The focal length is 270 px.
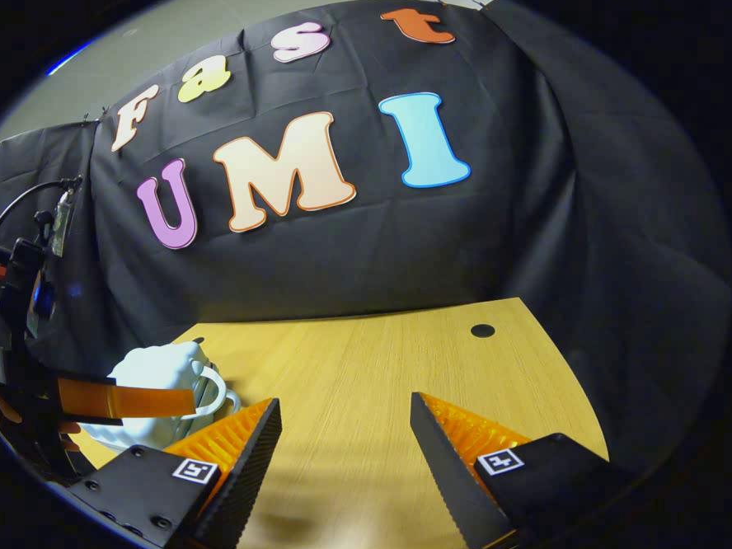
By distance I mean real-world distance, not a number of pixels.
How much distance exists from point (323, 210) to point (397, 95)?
1.333ft

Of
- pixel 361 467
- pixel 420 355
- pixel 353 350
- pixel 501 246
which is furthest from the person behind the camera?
pixel 501 246

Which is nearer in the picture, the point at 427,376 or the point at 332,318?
the point at 427,376

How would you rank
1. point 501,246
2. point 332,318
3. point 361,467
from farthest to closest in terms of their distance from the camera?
1. point 332,318
2. point 501,246
3. point 361,467

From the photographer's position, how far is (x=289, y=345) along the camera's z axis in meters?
0.60

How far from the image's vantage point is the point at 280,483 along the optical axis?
0.24m

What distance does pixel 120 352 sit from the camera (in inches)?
27.92

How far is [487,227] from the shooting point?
1.975ft

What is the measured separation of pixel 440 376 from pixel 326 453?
9.63 inches

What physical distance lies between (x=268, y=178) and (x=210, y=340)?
55.9cm

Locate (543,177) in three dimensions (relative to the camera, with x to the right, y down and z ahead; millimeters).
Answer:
(485, -302, 549)

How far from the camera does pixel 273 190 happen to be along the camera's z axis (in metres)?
0.62

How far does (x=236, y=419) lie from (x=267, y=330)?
2.087 feet

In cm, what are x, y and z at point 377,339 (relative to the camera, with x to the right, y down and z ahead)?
(2.9, 16.6, 58.2)

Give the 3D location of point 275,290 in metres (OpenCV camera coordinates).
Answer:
(-0.249, 0.049, 0.701)

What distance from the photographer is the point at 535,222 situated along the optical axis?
59.3 cm

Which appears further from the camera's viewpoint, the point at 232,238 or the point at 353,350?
the point at 232,238

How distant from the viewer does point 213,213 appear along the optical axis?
2.115 feet

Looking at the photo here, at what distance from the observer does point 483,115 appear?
51.1 cm

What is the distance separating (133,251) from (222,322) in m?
0.49

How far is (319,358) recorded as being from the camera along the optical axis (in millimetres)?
540

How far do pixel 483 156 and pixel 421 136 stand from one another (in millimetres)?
160
